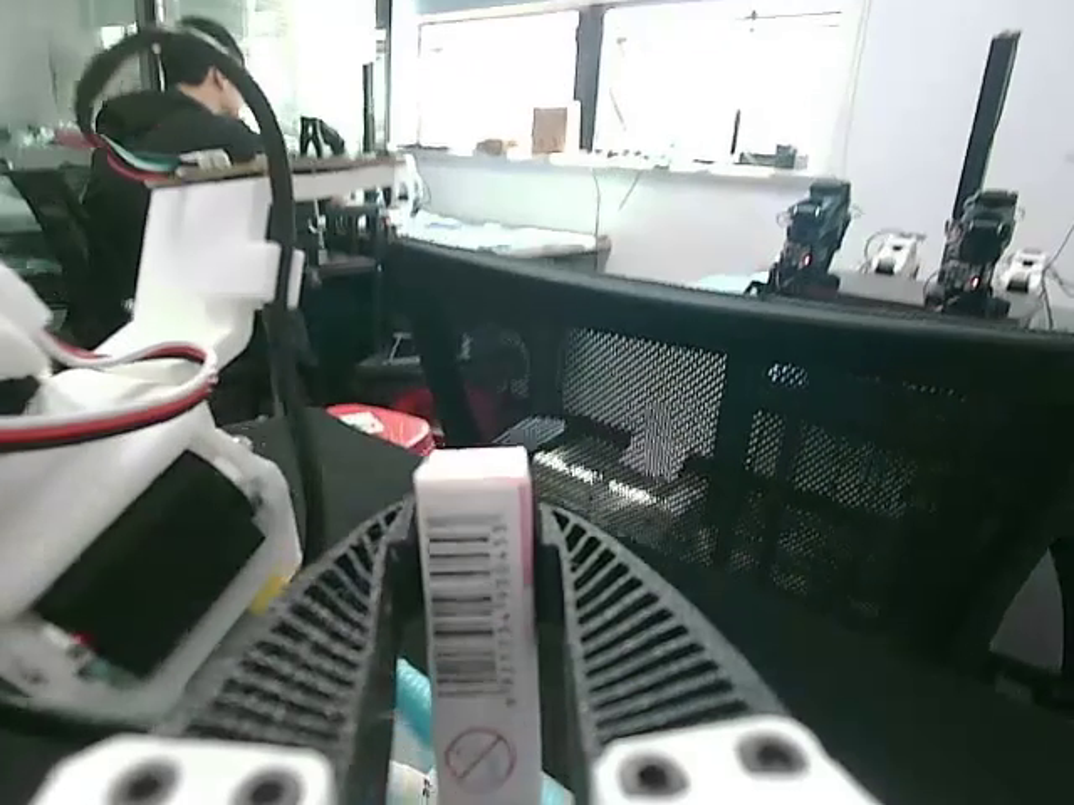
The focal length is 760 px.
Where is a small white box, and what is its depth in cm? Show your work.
Pixel: (474, 638)
Edges: (426, 629), (534, 625)
Size in pixels = √((534 - 426)² + (629 - 625)²) = 108 px
True size ≈ 1.7 cm
Distance = focal length · true size / size in pixels = 760 · 1.7 / 108 = 12.0 cm
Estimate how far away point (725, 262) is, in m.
2.215
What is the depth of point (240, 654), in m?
0.089
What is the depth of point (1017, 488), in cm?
41.5
